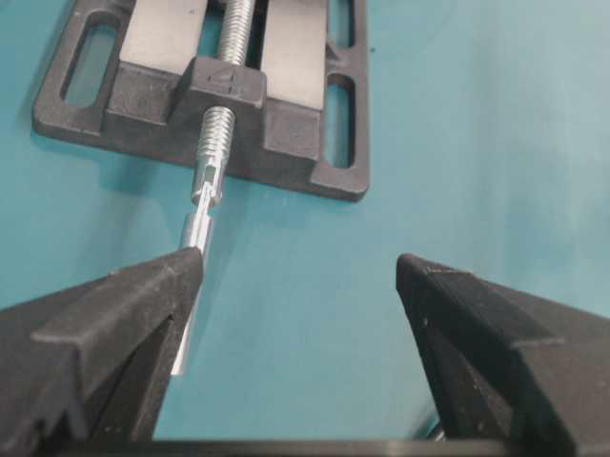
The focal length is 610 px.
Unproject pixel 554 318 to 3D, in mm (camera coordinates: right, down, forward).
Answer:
(46, 16, 106)

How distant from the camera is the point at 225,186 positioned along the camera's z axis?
0.287 metres

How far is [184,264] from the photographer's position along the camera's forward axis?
0.147 meters

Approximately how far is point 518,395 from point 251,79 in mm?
192

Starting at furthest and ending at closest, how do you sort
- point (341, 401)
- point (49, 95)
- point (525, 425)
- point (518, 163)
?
point (518, 163) > point (49, 95) > point (341, 401) > point (525, 425)

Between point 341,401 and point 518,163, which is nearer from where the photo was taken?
point 341,401

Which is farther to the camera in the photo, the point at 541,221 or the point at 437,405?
the point at 541,221

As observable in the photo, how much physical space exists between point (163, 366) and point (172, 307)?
0.013 meters

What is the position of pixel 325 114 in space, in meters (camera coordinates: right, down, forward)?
(0.017, -0.060, 0.332)

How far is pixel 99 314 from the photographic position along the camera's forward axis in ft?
0.338

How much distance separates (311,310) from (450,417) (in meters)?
0.142

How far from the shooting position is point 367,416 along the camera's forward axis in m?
0.251

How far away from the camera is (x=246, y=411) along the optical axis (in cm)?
23.7

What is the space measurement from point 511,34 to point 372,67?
131 millimetres

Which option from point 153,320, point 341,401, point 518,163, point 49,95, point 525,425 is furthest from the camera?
point 518,163

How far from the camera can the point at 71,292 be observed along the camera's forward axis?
115mm

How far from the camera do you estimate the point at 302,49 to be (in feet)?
1.023

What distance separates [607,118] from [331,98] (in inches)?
8.13

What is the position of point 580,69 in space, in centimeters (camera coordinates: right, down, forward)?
(20.6, -11.1, 43.3)

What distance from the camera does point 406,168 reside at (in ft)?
1.083

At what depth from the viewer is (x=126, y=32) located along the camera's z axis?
28.2cm

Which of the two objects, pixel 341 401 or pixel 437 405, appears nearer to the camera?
pixel 437 405

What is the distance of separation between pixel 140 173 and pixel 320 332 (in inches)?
4.27
